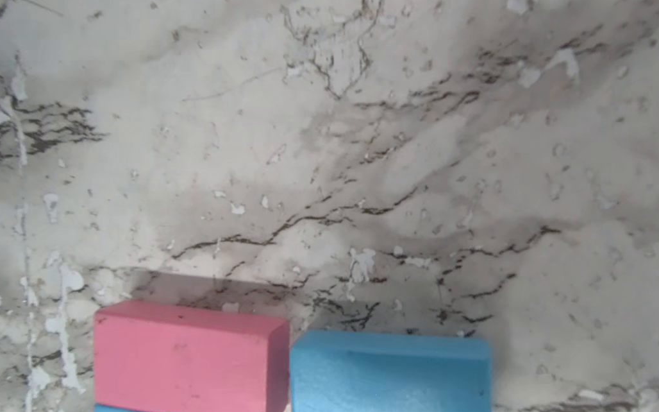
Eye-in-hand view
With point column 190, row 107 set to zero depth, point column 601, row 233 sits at -4 centimetres.
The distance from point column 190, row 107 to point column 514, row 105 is 10 centimetres.
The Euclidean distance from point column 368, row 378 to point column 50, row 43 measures 15 centimetres.
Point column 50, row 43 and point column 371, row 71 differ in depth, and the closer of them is point column 371, row 71.
